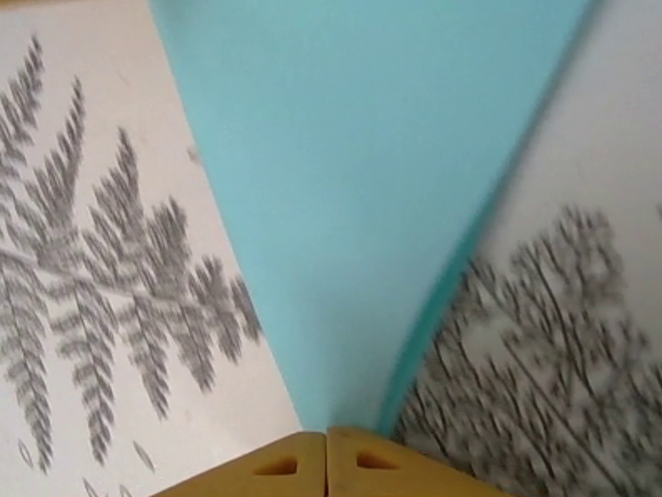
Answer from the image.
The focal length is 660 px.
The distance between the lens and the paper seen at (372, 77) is 8.2 cm.
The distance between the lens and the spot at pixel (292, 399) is 9.8 cm.
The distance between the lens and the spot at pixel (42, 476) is 13.4 cm.
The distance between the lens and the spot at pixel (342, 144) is 8.6 cm.
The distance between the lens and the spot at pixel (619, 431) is 7.6 cm.
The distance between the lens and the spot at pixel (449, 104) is 7.8 cm.
